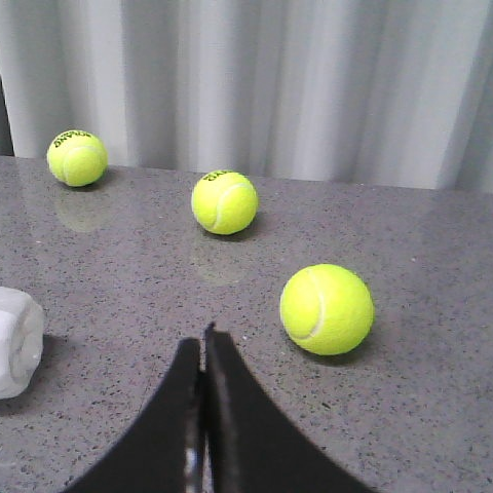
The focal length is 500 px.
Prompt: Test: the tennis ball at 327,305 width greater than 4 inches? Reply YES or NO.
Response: NO

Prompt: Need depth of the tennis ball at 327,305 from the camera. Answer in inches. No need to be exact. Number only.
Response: 14

